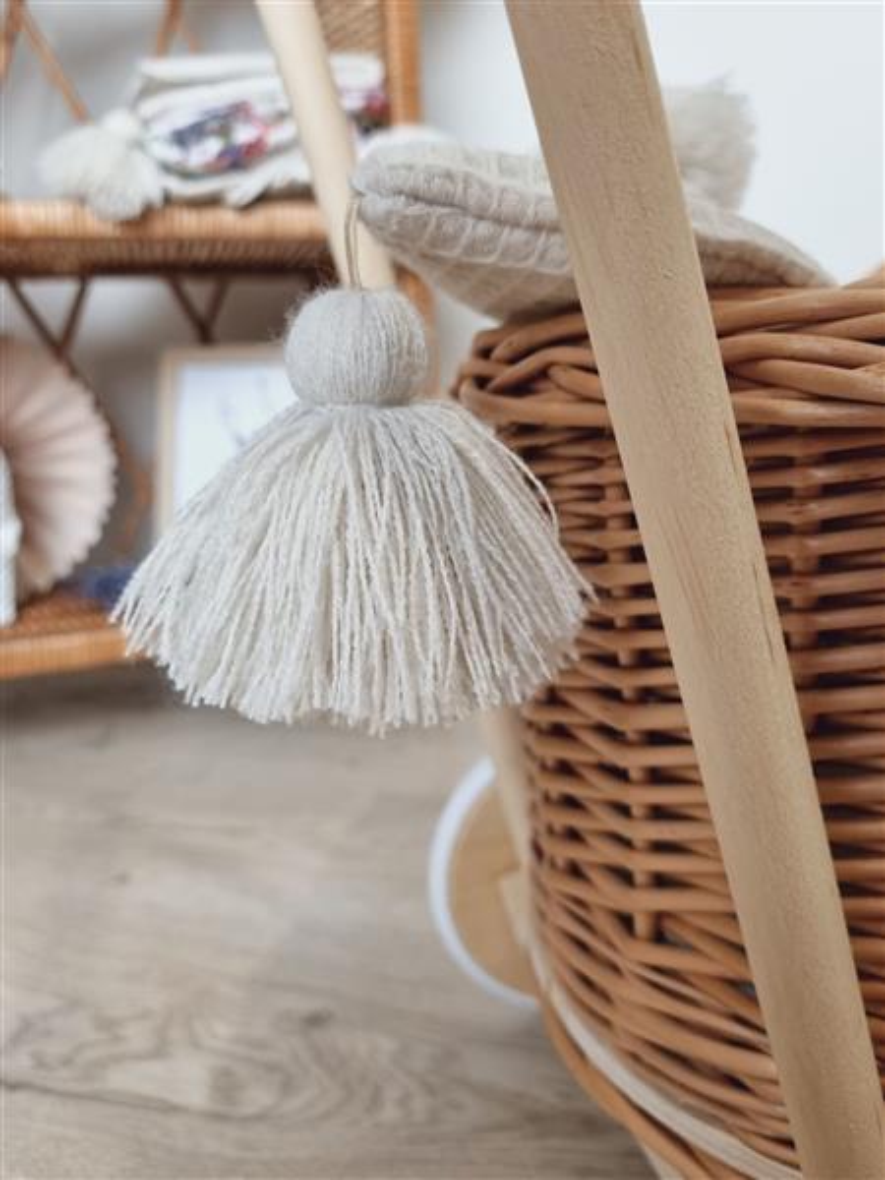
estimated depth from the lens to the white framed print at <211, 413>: 111.1 centimetres
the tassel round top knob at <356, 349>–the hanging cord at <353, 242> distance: 4.3 centimetres
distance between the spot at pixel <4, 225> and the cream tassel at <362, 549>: 57.7 centimetres
